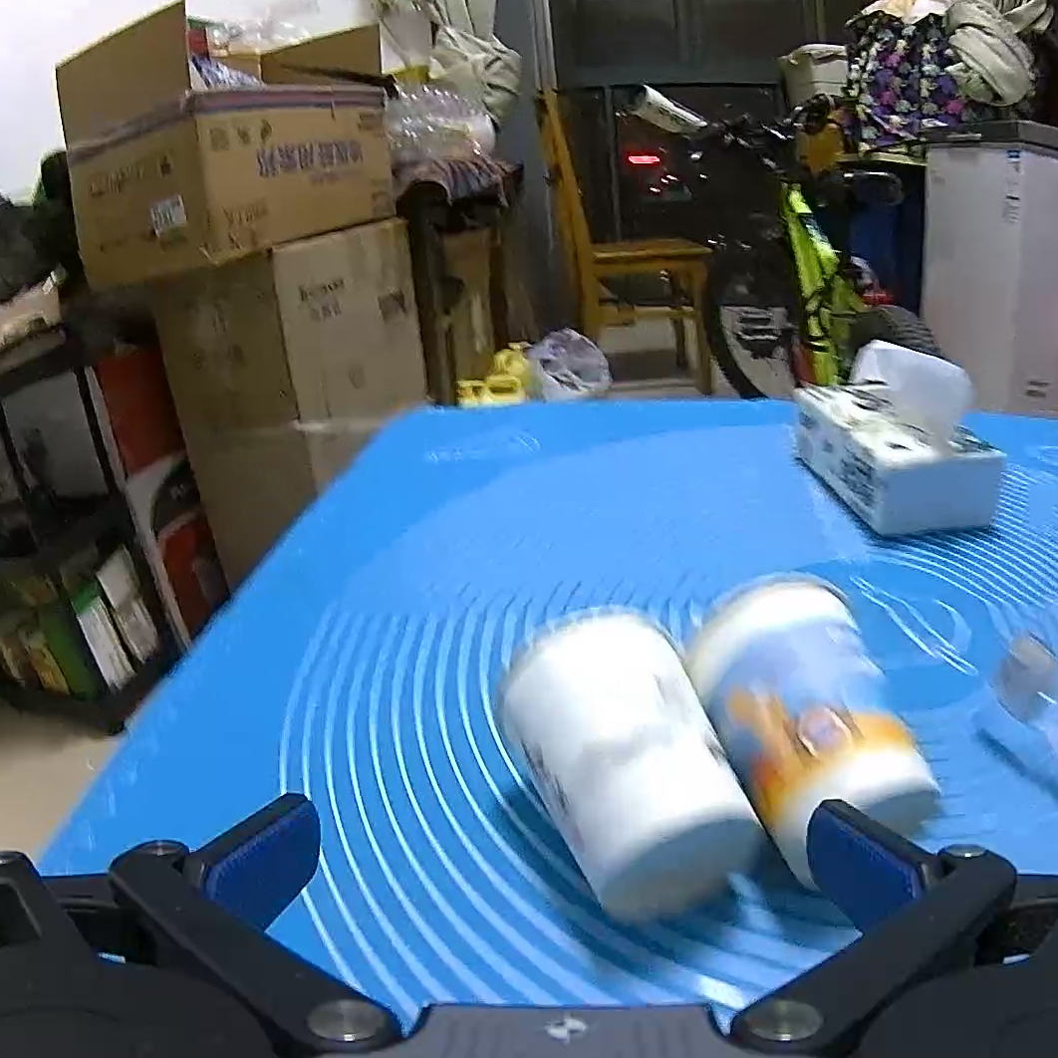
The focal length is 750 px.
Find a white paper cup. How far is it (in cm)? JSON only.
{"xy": [622, 761], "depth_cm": 19.8}
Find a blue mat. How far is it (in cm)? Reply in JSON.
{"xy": [405, 593], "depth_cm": 38.0}
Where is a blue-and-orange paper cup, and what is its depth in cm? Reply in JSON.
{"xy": [811, 707], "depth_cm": 20.7}
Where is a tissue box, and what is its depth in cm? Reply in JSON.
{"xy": [899, 464], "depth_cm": 36.8}
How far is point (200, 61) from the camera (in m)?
0.668
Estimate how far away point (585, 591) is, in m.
0.370
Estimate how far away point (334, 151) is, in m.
0.866
